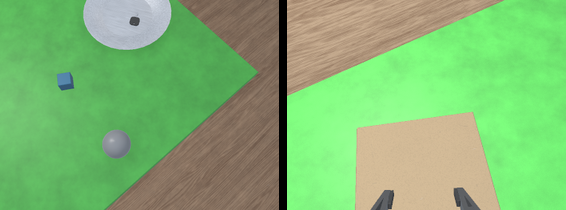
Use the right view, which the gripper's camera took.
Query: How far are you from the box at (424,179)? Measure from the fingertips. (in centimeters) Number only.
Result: 6.2
